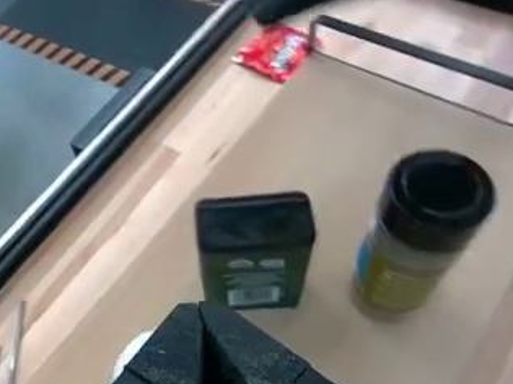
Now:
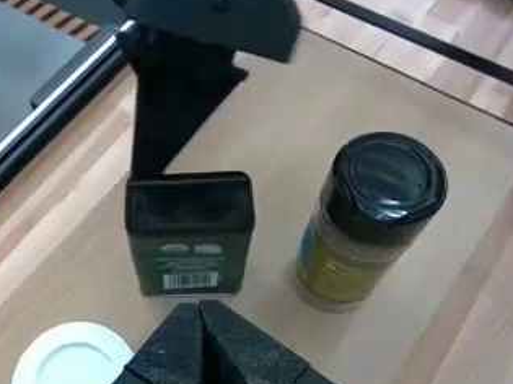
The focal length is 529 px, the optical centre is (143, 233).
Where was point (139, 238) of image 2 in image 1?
[209, 255]
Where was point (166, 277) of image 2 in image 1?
[231, 293]
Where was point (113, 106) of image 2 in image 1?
[157, 144]
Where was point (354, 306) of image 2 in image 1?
[410, 316]
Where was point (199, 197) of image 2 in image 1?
[262, 216]
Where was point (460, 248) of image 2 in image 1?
[509, 257]
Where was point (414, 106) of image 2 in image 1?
[452, 127]
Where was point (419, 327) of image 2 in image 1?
[476, 334]
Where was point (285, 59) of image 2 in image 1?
moved
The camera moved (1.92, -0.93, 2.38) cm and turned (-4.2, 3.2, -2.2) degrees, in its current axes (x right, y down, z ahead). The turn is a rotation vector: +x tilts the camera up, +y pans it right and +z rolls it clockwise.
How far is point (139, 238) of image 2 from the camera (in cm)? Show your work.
Same point in image 1: (209, 255)
Lens distortion: small
Corrected for the turn = (209, 255) rotated by (4.2, -3.2, 2.2) degrees = (179, 218)
Shift in x = 179 − 139 = 40 px
Pixels from centre = 179 − 143 = 36 px
Depth = (focal length × move right − pixels from centre × move ahead) ÷ shift = (529 × 1.92 − 36 × 2.38) ÷ 40 = (1015.68 − 85.68) ÷ 40 = 930 ÷ 40 = 23.2 cm
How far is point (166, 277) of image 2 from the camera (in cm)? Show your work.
Same point in image 1: (231, 293)
Lens distortion: small
Corrected for the turn = (231, 293) rotated by (4.2, -3.2, 2.2) degrees = (199, 256)
Shift in x = 199 − 166 = 33 px
Pixels from centre = 199 − 143 = 56 px
Depth = (focal length × move right − pixels from centre × move ahead) ÷ shift = (529 × 1.92 − 56 × 2.38) ÷ 33 = (1015.68 − 133.28) ÷ 33 = 882.4 ÷ 33 = 26.7 cm
